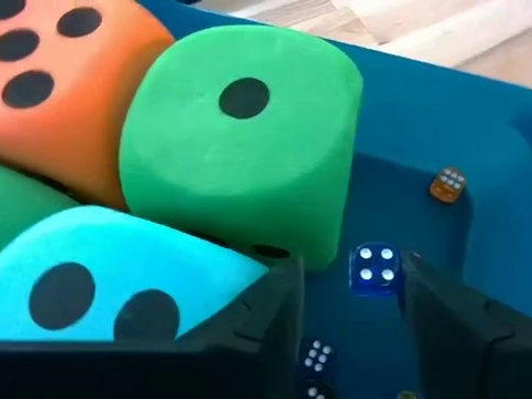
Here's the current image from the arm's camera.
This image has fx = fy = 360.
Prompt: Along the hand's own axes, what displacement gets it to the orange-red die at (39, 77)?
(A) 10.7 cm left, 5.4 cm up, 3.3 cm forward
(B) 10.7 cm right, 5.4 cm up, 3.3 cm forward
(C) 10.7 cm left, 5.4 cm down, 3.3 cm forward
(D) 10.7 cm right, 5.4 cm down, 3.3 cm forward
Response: A

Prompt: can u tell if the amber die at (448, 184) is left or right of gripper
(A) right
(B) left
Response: A

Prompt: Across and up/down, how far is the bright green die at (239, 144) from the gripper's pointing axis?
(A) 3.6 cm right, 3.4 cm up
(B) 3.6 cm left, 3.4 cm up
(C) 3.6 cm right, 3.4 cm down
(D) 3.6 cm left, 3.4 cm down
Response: B

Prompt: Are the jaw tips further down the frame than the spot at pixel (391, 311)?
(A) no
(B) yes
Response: A

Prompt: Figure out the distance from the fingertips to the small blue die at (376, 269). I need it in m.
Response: 0.008 m.

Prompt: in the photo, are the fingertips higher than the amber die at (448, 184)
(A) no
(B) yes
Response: A

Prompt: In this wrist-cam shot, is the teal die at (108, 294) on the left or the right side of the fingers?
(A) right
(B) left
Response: B

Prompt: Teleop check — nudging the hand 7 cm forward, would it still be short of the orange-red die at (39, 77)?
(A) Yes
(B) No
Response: B

